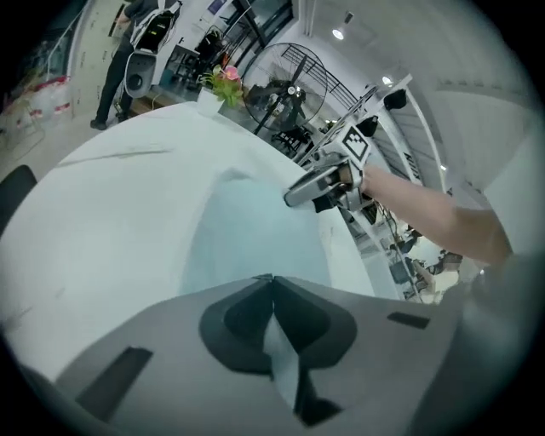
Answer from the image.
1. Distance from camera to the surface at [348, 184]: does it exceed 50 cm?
No
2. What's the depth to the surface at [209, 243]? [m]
0.124 m
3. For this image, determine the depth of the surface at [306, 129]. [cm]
206.8 cm
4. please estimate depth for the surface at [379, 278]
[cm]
110.0 cm
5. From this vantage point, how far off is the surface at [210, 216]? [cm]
14.3 cm
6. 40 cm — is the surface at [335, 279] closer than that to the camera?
Yes
